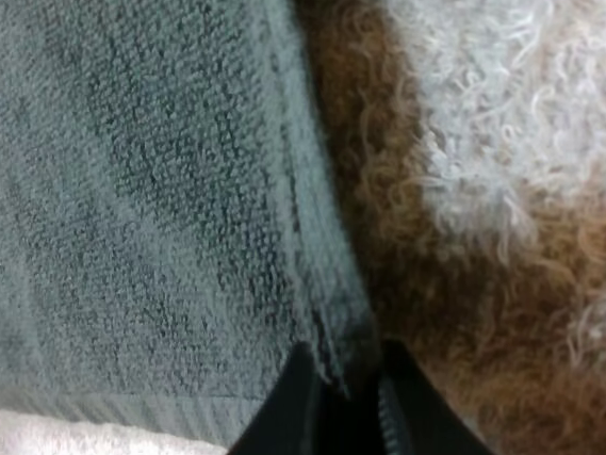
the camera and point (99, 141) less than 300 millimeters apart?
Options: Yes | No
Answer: Yes
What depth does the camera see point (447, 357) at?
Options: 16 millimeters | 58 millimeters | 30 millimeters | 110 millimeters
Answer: 110 millimeters
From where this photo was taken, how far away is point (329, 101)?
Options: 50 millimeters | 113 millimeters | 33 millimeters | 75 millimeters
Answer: 113 millimeters
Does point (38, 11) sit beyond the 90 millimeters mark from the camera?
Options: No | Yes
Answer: Yes
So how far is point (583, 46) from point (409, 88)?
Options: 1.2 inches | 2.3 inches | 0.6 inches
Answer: 1.2 inches
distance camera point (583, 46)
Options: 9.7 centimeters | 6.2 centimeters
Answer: 9.7 centimeters
